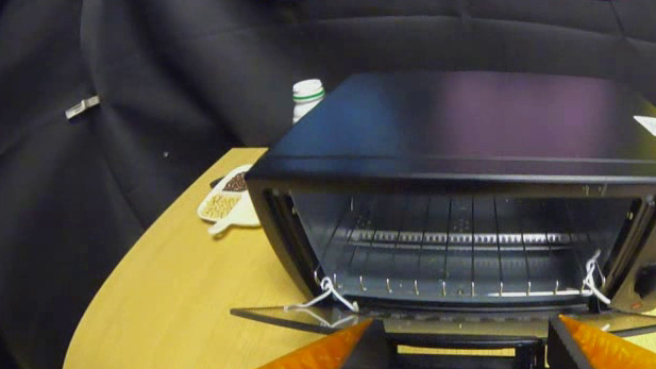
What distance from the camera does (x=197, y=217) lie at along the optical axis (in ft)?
2.094

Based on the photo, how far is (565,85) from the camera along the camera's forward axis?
0.290 meters

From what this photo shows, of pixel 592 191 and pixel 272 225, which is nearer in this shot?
pixel 592 191

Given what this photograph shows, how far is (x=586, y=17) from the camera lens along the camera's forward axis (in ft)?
1.460

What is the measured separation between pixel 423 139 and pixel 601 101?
18.7cm

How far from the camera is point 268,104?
76.0cm

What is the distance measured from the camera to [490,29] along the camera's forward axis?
0.528 meters

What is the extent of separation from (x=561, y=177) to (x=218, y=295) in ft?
1.443

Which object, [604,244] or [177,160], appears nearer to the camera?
[604,244]

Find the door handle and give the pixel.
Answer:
[468, 364]

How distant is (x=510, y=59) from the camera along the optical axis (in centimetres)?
54.8

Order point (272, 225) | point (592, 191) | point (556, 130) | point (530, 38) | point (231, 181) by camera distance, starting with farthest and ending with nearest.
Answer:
point (231, 181) > point (530, 38) > point (272, 225) > point (556, 130) > point (592, 191)

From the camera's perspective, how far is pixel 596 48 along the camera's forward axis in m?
0.471

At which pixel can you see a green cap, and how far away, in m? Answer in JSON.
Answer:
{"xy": [306, 93], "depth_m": 0.444}

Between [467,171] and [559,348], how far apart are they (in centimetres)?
12.7

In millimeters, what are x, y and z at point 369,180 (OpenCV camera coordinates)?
(26, -3, 215)

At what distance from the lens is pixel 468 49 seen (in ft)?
1.857

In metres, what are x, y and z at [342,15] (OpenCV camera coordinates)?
(-0.001, -0.360, 0.596)

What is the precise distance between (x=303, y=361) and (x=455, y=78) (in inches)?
13.67
